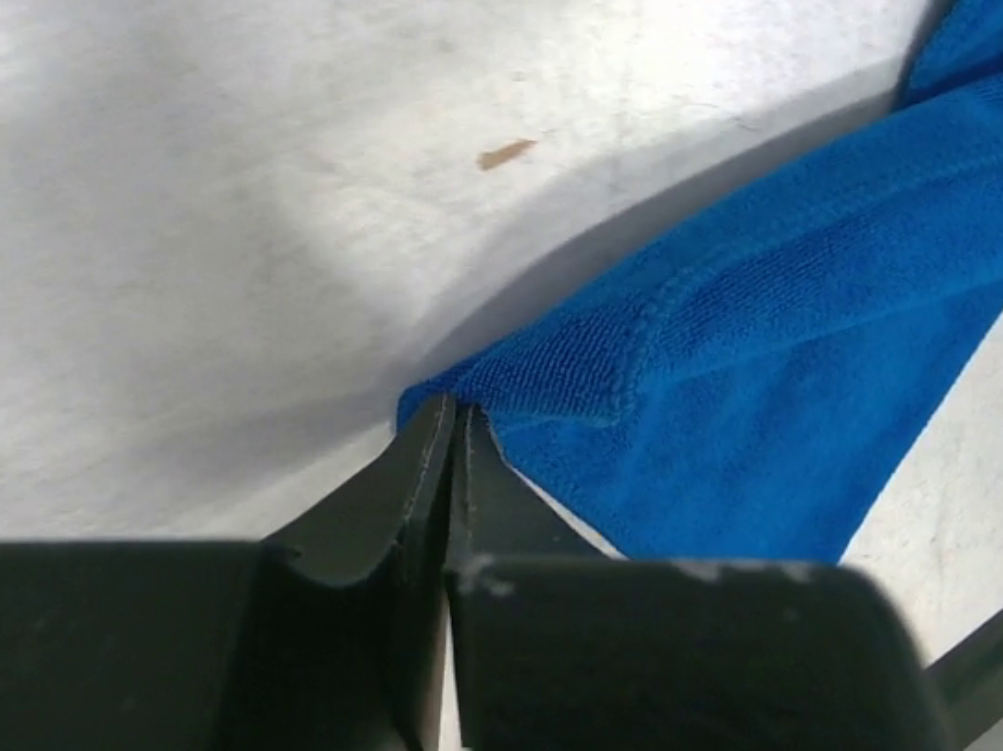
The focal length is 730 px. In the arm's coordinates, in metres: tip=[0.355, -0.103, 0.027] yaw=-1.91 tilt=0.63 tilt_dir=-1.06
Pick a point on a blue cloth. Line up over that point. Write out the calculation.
Blue cloth: at (724, 400)
Going straight down, the gripper lands at: (430, 388)
Error right in the image ≈ 0.085 m
Error up in the image ≈ -0.022 m
Image right, in the arm's axes = (cos(yaw), sin(yaw)) = (cos(-1.91), sin(-1.91)) = (-0.333, -0.943)
Image up, in the arm's axes = (-sin(yaw), cos(yaw)) = (0.943, -0.333)
Move = error right × image right + error up × image up = 0.085 × (-0.333, -0.943) + (-0.022) × (0.943, -0.333) = (-0.049, -0.073) m
New position = tip + move = (0.355, -0.103) + (-0.049, -0.073) = (0.306, -0.176) m
Length of the move = √((-0.049)² + (-0.073)²) = 0.088 m
Lined up already (within 0.02 m)? 0.088 ≥ 0.02, so no
